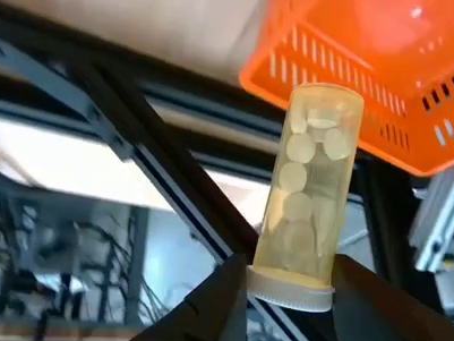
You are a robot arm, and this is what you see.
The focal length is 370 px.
1. What depth does the camera see the vial @ x=289, y=271 at?
4.0 inches
2. Can you estimate how wide the vial @ x=289, y=271 actually is?
0.9 inches
3. What's the real length of the vial @ x=289, y=271, longest dimension?
2.7 inches
